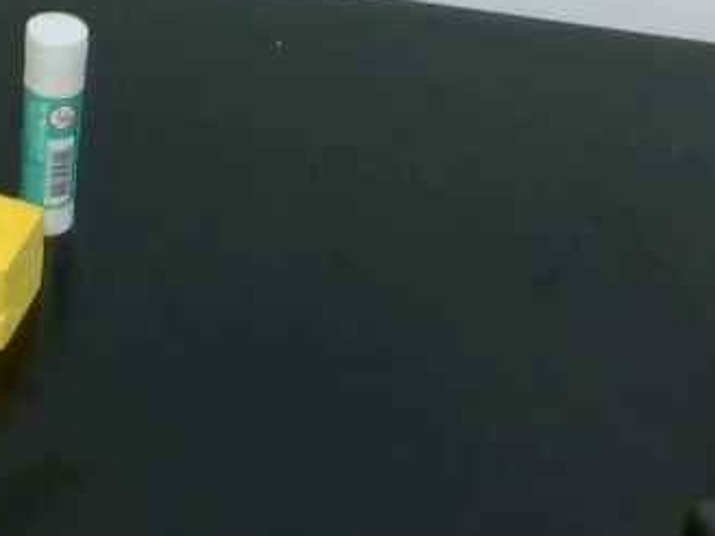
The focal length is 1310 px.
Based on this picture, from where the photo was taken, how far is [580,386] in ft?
1.218

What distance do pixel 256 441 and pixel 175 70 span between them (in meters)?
0.164

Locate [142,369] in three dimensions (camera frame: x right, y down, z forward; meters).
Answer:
(-0.056, 0.027, 0.342)

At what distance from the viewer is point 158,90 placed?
0.436 metres

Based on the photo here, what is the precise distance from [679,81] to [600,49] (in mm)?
31

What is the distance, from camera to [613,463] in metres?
0.353

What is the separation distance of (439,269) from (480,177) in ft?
0.170

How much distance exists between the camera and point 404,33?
0.494 m

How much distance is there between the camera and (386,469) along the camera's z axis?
335 millimetres

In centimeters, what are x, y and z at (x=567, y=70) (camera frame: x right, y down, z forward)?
(7.7, -7.3, 49.5)

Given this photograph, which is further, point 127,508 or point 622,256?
point 622,256

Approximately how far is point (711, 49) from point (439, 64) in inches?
4.57

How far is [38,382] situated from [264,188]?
108 millimetres

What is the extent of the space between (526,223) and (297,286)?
85 millimetres

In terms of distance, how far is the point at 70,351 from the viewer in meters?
0.341

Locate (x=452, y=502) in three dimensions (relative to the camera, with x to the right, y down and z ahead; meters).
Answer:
(0.023, 0.058, 0.331)

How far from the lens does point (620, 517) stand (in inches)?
13.35

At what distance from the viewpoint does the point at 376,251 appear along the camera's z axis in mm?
396

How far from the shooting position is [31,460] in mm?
313

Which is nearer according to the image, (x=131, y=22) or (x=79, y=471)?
(x=79, y=471)
